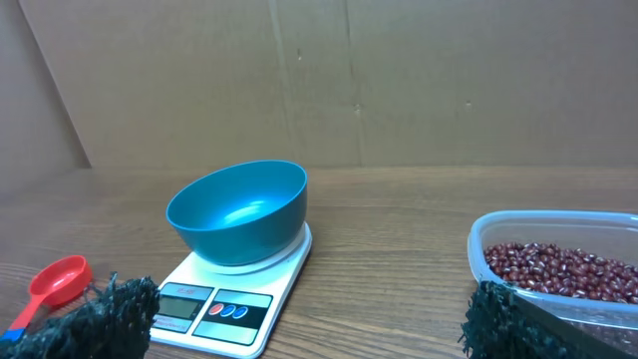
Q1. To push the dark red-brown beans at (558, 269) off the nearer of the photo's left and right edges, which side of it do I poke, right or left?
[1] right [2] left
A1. [2]

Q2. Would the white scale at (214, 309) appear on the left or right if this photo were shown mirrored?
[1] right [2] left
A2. [1]

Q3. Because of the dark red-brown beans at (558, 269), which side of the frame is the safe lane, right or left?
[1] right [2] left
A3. [2]

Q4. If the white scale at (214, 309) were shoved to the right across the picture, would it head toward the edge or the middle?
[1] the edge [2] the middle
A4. [2]

